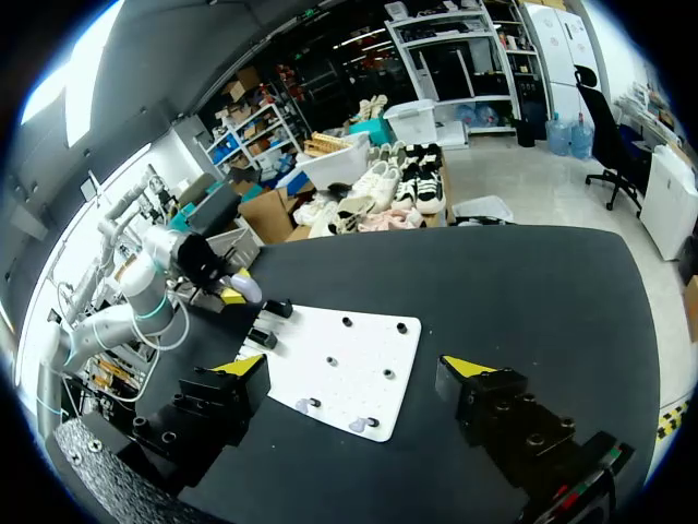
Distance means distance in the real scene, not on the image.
How far are the point at (369, 85) and the point at (187, 356) from each other?
Answer:
3.75 metres.
How far are the point at (205, 154) and the point at (320, 307) from each other?
Answer:
5.35 metres.
How far are the point at (314, 181) and the point at (254, 111) from each other?
Answer:
2.86 metres.
which is deeper the point at (388, 156) or the point at (187, 356)
Answer:
The point at (388, 156).
The point at (314, 181) or the point at (205, 154): which one is nearer the camera?
Answer:
The point at (314, 181).
Let me know the depth of the point at (369, 85).
Answer:
2.58 metres.
Measured from the camera, is the point at (320, 307) farther than the point at (254, 111)? True or false?
Answer:
False.
